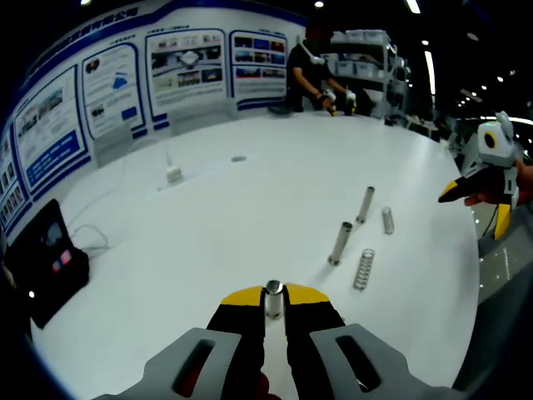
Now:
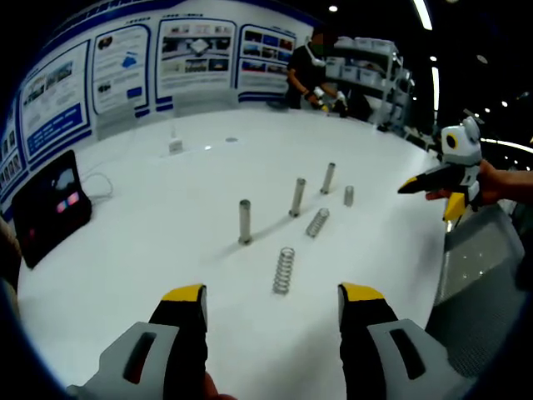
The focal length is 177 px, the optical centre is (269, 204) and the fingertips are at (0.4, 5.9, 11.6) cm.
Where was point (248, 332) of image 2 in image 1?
out of view
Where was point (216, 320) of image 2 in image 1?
out of view
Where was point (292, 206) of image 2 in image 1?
[333, 251]
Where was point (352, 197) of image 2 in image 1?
[392, 222]
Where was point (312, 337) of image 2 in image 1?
out of view
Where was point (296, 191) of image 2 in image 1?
[340, 236]
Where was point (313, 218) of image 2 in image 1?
[358, 266]
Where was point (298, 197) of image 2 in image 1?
[342, 242]
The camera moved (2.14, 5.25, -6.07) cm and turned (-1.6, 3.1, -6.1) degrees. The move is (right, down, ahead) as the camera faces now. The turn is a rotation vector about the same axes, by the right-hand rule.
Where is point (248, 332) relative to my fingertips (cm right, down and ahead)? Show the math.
Match in image 1: out of view, so can't triangulate
Estimated depth ≈ 12.5 cm
Right of the camera ≈ -1.8 cm
Down from the camera ≈ 11.2 cm
From the fingertips = (right, down, depth) - fingertips = (-1.8, 11.2, 12.5) - (0.4, 5.9, 11.6) = (-2.2, 5.3, 0.9) cm
Would closing now pinch that exact spot? no
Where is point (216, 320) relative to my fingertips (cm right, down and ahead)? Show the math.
Match in image 1: out of view, so can't triangulate
Estimated depth ≈ 13.0 cm
Right of the camera ≈ -4.8 cm
Down from the camera ≈ 10.5 cm
From the fingertips = (right, down, depth) - fingertips = (-4.8, 10.5, 13.0) - (0.4, 5.9, 11.6) = (-5.2, 4.6, 1.4) cm
Would closing now pinch that exact spot? no
